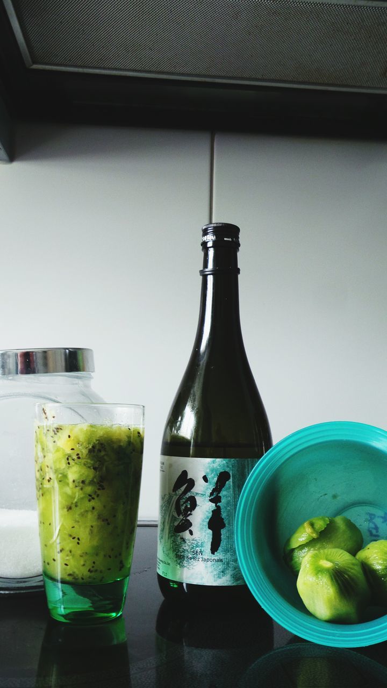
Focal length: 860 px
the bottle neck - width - 30 millimeters
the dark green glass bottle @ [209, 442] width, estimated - 84 millimeters
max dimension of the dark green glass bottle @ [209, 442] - 296 millimeters
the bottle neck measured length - 86 millimeters
